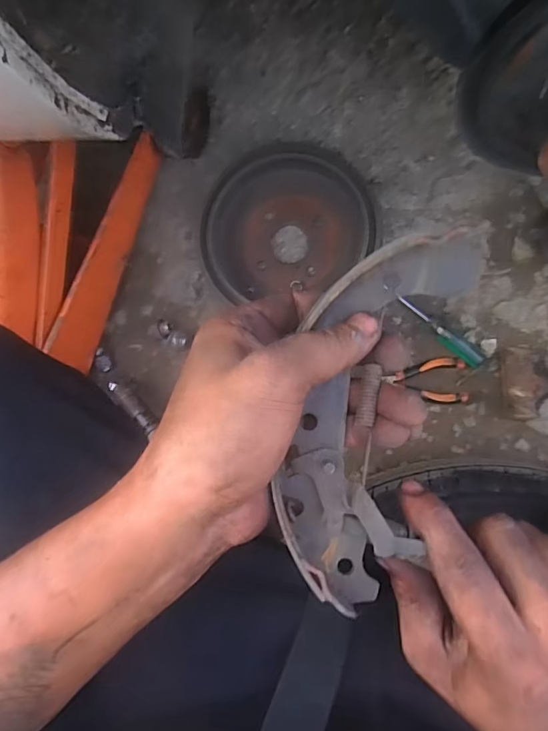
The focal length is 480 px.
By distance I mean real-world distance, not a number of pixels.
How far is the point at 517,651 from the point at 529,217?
61.8cm

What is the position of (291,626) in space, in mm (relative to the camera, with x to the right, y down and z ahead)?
(11, 156, 285)

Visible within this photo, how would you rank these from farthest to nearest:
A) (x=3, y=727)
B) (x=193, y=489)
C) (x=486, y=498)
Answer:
1. (x=486, y=498)
2. (x=3, y=727)
3. (x=193, y=489)

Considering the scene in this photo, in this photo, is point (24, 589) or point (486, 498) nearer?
point (24, 589)

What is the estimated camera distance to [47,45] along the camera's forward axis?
35.0 centimetres

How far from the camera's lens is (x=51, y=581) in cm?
18.4

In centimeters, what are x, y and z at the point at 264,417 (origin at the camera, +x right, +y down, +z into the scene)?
(-0.3, 1.9, 16.9)

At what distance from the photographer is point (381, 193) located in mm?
660

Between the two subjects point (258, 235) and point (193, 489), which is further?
point (258, 235)

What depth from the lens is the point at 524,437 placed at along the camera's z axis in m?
0.627

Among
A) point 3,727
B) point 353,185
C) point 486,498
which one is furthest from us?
point 353,185

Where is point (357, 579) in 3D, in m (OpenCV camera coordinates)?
(0.038, 0.097, 0.217)

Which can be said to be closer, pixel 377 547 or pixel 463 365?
pixel 377 547

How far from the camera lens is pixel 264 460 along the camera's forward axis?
0.564 ft

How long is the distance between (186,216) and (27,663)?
596 mm

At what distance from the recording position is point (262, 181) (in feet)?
2.096

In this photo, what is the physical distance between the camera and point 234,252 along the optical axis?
65.1 centimetres

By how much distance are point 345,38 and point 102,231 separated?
441 millimetres

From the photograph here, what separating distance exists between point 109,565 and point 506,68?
37.5 centimetres

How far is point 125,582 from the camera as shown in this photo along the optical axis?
7.29 inches

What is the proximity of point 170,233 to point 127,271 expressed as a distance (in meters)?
0.084

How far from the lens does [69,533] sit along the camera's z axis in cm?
18.8

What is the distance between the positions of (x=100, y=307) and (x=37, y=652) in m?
0.502
